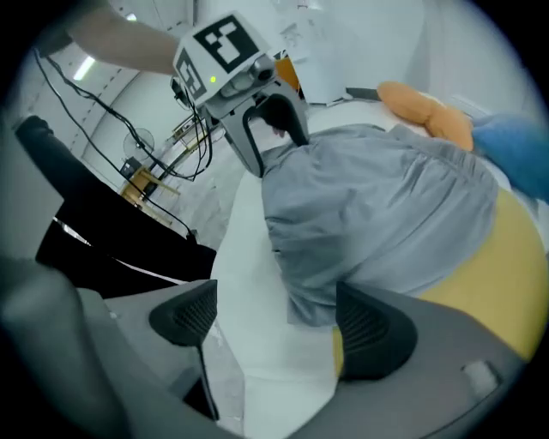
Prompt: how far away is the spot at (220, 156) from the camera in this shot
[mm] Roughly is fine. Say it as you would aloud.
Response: One thousand forty-three millimetres.

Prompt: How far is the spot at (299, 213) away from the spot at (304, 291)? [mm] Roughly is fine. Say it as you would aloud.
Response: Seventy-three millimetres.

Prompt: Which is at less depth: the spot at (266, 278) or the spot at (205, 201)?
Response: The spot at (266, 278).

